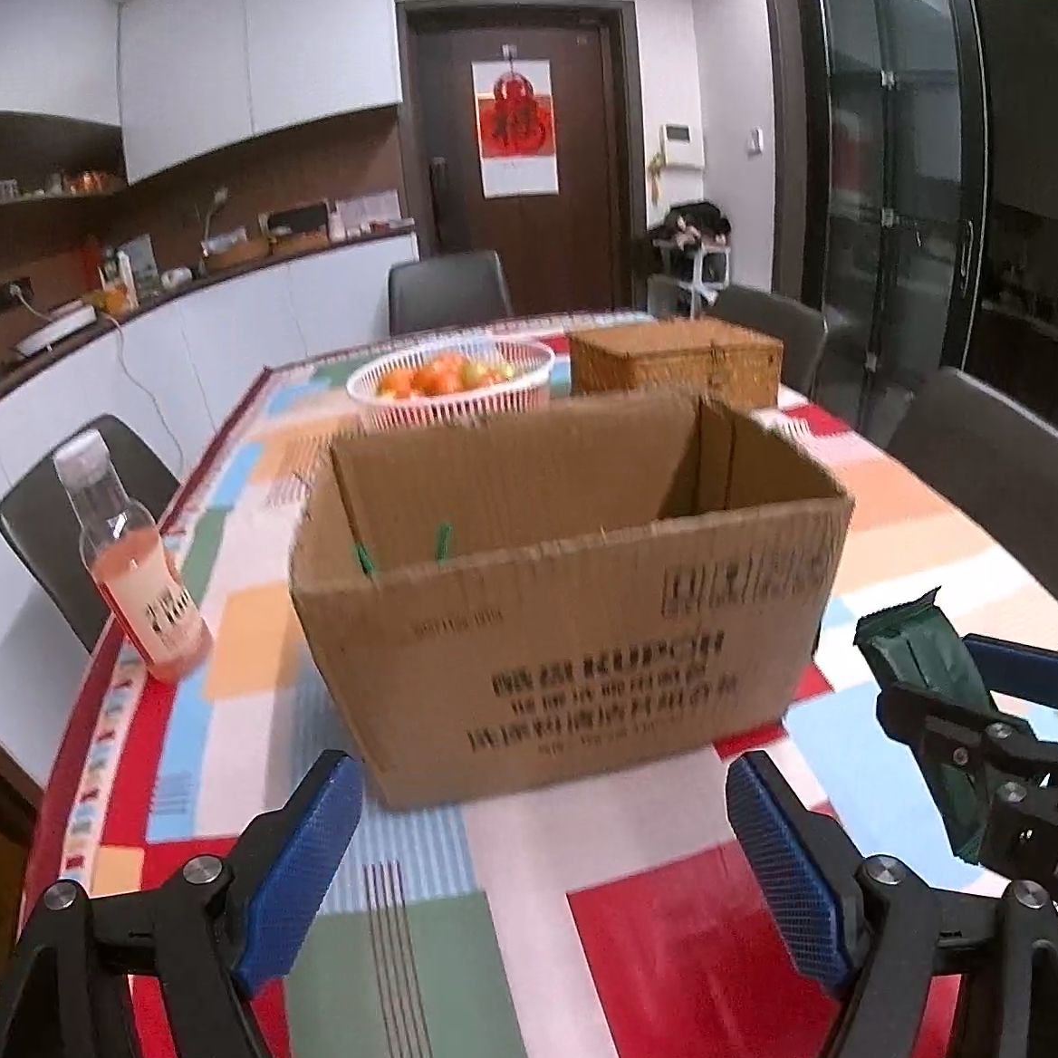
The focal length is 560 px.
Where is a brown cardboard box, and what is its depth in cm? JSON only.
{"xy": [628, 597], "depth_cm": 20.9}
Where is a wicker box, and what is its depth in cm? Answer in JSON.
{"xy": [713, 356], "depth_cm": 59.2}
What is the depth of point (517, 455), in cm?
31.5
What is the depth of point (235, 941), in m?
0.063
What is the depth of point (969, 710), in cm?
11.7
